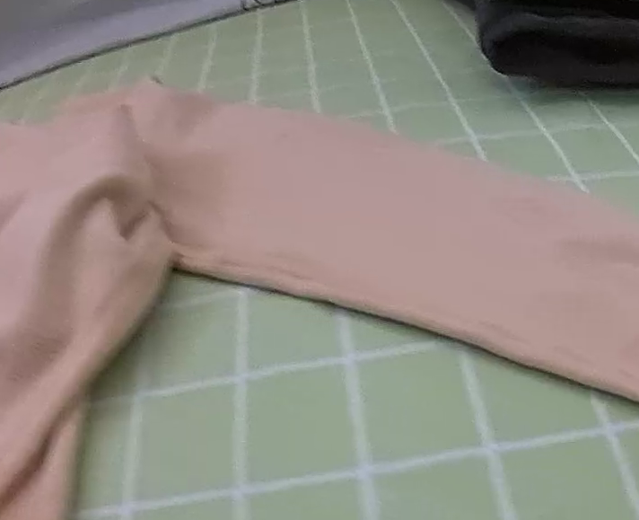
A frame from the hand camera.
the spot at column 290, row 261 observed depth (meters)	0.268
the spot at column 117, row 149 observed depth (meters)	0.298
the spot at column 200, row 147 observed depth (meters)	0.370
